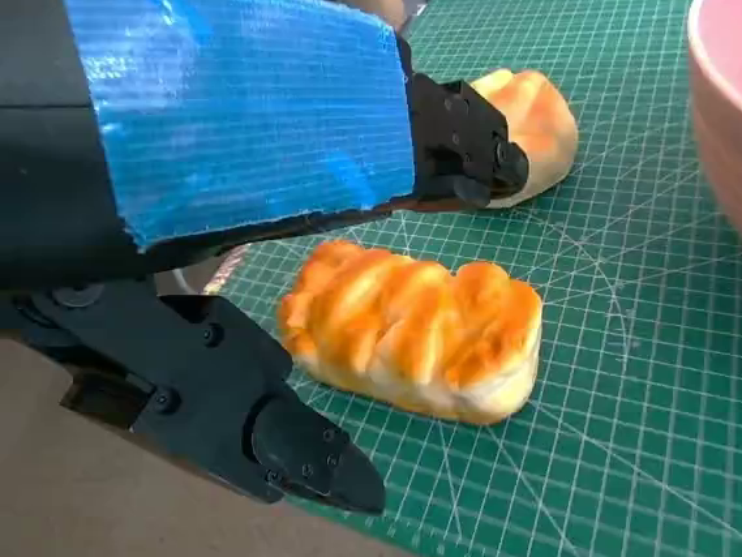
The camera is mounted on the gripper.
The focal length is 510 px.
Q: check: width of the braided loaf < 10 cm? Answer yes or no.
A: yes
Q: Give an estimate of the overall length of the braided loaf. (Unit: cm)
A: ~10.9 cm
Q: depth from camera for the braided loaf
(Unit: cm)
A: ~18.8 cm
